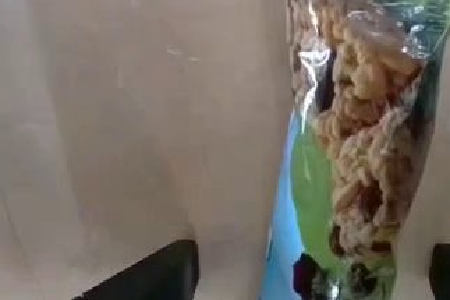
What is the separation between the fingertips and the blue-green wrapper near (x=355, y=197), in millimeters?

29 millimeters.

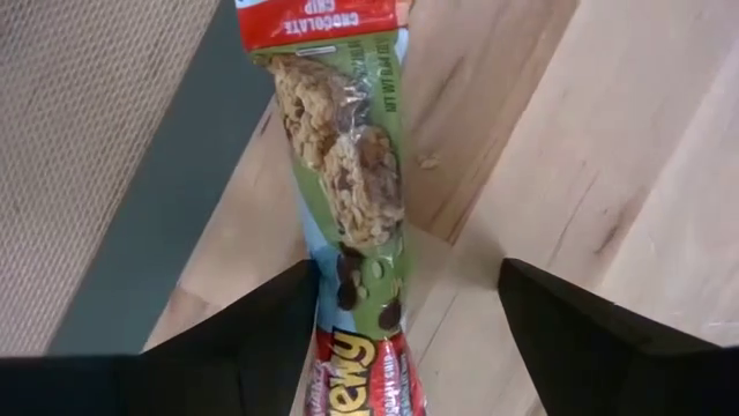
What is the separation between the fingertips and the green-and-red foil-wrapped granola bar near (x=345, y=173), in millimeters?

38 millimeters.

